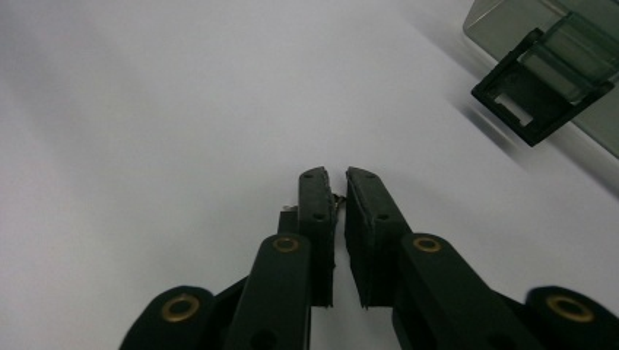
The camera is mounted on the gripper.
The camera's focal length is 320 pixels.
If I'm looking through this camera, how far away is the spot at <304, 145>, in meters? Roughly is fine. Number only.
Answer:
0.12
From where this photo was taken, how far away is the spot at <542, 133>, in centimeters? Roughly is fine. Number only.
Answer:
10
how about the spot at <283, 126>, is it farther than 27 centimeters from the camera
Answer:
no
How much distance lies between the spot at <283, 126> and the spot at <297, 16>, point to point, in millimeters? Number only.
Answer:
52
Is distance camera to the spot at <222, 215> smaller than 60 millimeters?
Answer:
no
